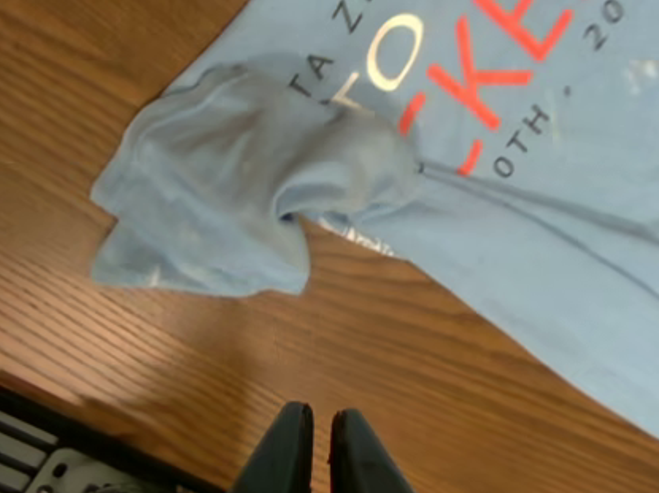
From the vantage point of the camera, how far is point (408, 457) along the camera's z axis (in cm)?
37.4

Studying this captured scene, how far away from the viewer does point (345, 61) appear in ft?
0.930

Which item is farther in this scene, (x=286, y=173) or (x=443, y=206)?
(x=443, y=206)

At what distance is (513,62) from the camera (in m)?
0.297

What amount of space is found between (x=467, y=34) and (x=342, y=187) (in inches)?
4.37

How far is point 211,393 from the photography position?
0.335 m

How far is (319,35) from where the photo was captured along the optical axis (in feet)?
0.911

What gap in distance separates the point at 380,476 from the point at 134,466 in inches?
11.91

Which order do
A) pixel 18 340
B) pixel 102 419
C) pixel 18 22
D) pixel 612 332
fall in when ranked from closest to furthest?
pixel 18 22 → pixel 18 340 → pixel 102 419 → pixel 612 332

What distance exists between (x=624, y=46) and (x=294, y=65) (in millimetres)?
196

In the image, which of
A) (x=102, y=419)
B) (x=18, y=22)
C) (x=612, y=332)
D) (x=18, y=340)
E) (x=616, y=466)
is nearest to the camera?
(x=18, y=22)

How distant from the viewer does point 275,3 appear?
26.9 cm

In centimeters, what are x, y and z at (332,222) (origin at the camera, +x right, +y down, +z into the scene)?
(0.2, -1.4, 31.1)

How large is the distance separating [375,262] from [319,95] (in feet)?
0.349

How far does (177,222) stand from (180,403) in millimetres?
124

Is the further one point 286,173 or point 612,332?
point 612,332

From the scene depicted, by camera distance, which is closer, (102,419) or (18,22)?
(18,22)

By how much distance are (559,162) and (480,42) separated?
0.091 metres

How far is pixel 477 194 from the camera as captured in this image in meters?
0.320

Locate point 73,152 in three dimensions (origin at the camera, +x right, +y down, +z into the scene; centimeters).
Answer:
(-13.9, -5.1, 27.7)

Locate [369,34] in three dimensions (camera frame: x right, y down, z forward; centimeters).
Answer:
(2.2, -11.6, 28.1)

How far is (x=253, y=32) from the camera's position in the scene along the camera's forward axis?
0.271 meters

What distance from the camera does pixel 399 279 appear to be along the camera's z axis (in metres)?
0.330
